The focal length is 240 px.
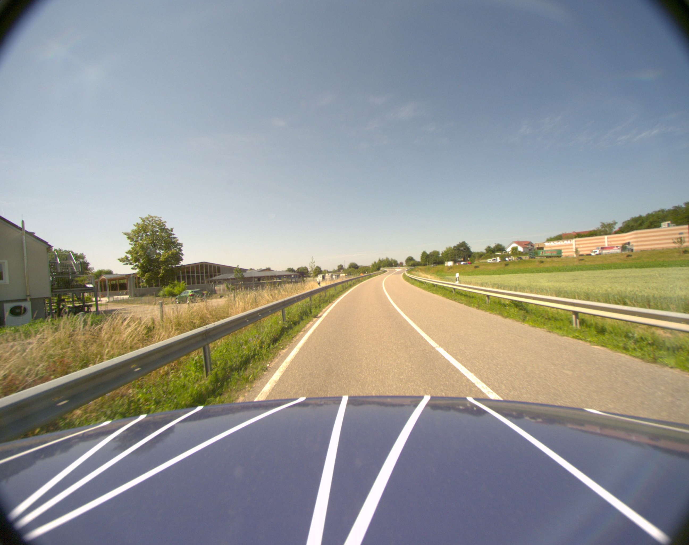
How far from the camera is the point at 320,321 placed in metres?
8.34

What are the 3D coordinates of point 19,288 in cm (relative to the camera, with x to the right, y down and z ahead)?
(-2331, 93, 1725)

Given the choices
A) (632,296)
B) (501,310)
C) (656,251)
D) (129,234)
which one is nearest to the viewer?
(501,310)

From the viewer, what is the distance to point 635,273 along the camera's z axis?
2565 cm

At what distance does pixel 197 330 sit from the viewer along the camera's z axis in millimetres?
8788

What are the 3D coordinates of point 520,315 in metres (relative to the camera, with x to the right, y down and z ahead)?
(5.78, 1.33, 8.02)

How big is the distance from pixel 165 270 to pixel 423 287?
141 ft

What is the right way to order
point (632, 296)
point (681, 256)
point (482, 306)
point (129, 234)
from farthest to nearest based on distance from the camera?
point (681, 256)
point (129, 234)
point (632, 296)
point (482, 306)

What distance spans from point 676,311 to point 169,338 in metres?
17.8

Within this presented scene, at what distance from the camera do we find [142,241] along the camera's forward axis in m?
41.8

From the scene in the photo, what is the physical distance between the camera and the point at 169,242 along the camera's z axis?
1734 inches

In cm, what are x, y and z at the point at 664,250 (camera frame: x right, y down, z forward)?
(9085, -698, 6899)

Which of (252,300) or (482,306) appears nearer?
(482,306)

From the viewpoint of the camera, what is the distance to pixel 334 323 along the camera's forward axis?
7.89m

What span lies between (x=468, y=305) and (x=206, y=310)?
10650 mm

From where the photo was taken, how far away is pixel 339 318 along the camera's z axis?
29.2 feet

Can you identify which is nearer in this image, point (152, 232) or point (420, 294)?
point (420, 294)

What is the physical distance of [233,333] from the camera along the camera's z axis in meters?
4.76

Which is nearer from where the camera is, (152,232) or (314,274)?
(314,274)

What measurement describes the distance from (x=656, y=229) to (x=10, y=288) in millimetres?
130761

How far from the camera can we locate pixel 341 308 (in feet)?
36.4

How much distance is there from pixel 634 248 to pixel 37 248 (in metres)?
128

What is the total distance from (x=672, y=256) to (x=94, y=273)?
120 meters
